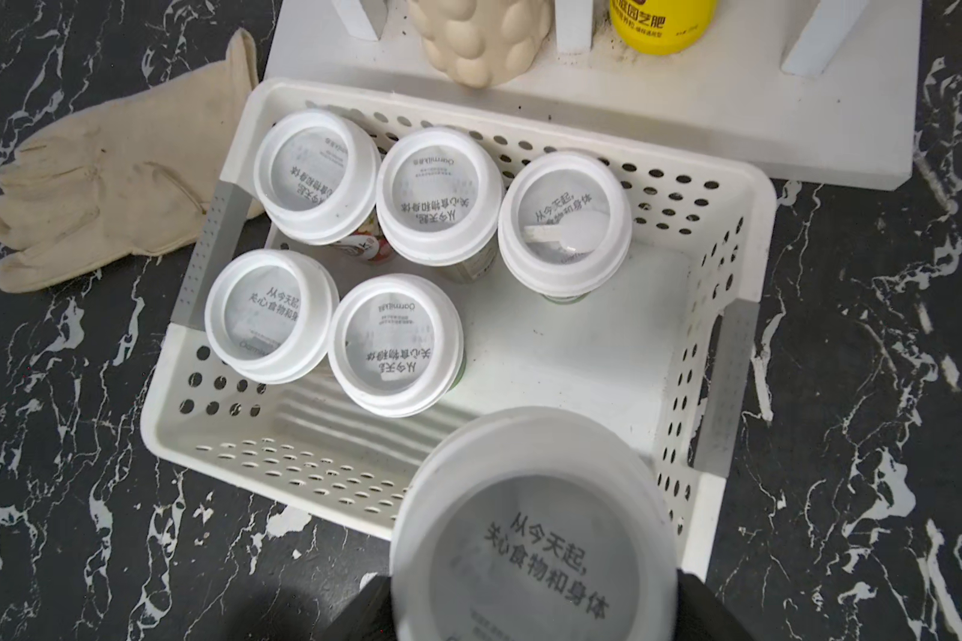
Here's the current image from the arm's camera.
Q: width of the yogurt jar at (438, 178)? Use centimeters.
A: From the image, the width of the yogurt jar at (438, 178) is estimated at 6.6 centimeters.
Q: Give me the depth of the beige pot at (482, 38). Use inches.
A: Looking through the camera, the beige pot at (482, 38) is about 10.0 inches away.
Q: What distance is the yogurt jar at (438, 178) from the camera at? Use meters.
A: The yogurt jar at (438, 178) has a depth from the camera of 0.228 meters.
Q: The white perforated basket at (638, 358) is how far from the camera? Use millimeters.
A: The distance from the camera to the white perforated basket at (638, 358) is 275 millimeters.
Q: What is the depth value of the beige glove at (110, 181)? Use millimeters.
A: The beige glove at (110, 181) is at a depth of 326 millimeters.
